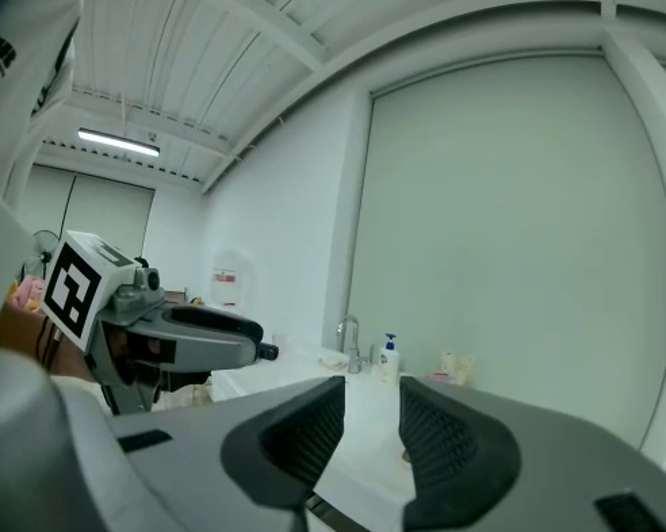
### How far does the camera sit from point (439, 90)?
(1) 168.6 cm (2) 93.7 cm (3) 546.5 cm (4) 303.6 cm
(2)

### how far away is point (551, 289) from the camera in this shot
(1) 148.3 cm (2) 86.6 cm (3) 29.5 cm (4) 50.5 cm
(4)

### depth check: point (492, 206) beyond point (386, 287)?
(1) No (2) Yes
(1)

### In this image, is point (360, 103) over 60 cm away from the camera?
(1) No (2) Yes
(2)

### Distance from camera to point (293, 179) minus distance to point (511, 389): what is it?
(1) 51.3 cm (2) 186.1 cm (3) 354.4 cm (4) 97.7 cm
(4)

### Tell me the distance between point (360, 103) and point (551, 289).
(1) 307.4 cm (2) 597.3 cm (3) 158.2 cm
(3)

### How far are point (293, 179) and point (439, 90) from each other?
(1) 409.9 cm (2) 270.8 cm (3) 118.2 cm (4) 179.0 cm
(3)

